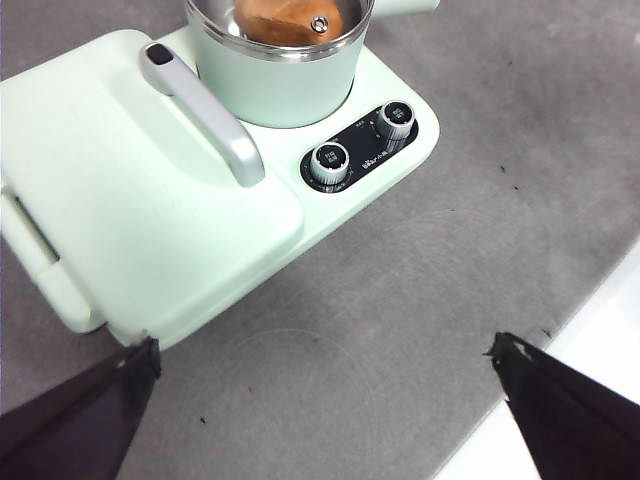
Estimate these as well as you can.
1. Filling the blank in 'the dials is to the ___ of the cooker', which word makes it false, left or right?
A: left
B: right
A
2. Would pushing the cooker to the left, as seen from the camera, move it toward the potato?
A: no
B: yes
A
3. If horizontal pixel positions are counted from the image's left edge, is the grill handle's value larger or smaller than the gripper's?
A: larger
B: smaller
B
4. Within the frame, could more equal-width items be lined up side by side to the left of the grill handle than to its right?
A: yes
B: no
B
5. In a coordinate system for this image where y increases upward, would the potato get a lower y value than the dials?
A: yes
B: no
B
